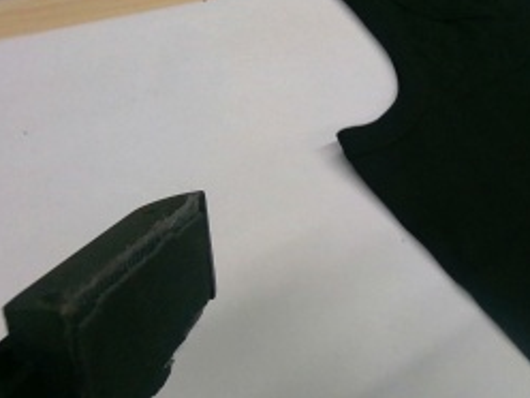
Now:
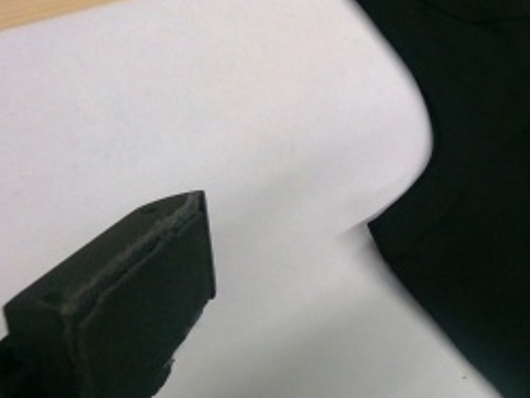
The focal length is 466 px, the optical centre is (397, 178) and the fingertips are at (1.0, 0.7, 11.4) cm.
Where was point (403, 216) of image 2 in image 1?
[367, 135]
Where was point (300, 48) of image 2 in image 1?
[303, 35]
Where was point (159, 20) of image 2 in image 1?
[201, 17]
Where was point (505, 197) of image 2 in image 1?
[451, 130]
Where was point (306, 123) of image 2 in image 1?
[301, 80]
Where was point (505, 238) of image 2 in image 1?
[448, 155]
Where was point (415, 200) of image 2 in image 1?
[379, 126]
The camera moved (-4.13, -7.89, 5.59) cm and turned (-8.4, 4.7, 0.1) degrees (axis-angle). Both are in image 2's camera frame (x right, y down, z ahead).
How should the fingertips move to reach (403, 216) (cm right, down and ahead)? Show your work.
Same point in image 1: (367, 135)
Lens distortion: small
With the camera's turn undone = (367, 135) rotated by (8.4, -4.7, -0.1) degrees = (327, 64)
Parallax in y = 64 - 216 = -152 px
Pixels from centre = 64 - 178 = -114 px
Depth = (focal length * move down - pixels from centre * move ahead) / parallax = (466 * (-7.89) - (-114) * 5.59) / (-152) = (-3676.74 - (-637.26)) / (-152) = -3039.48 / (-152) = 20.0 cm
Right of the camera = (x - centre x) * depth / focal length = (403 - 397) * 20.0 / 466 = 0.3 cm
Down from the camera = (y - centre y) * depth / focal length = (216 - 178) * 20.0 / 466 = 1.6 cm
From the fingertips = (right, down, depth) - fingertips = (0.3, 1.6, 20.0) - (1.0, 0.7, 11.4) = (-0.7, 0.9, 8.6) cm
Between the fingers? no
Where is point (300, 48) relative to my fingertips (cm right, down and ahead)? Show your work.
Same point in image 1: (303, 35)
Lens distortion: small
With the camera's turn undone = (303, 35) rotated by (8.4, -4.7, -0.1) degrees = (255, -48)
Parallax in y = -48 - 48 = -96 px
Pixels from centre = -48 - 178 = -226 px
Depth = (focal length * move down - pixels from centre * move ahead) / parallax = (466 * (-7.89) - (-226) * 5.59) / (-96) = (-3676.74 - (-1263.34)) / (-96) = -2413.4 / (-96) = 25.1 cm
Right of the camera = (x - centre x) * depth / focal length = (300 - 397) * 25.1 / 466 = -5.2 cm
Down from the camera = (y - centre y) * depth / focal length = (48 - 178) * 25.1 / 466 = -7.0 cm
From the fingertips = (right, down, depth) - fingertips = (-5.2, -7.0, 25.1) - (1.0, 0.7, 11.4) = (-6.2, -7.7, 13.7) cm
Between the fingers? no
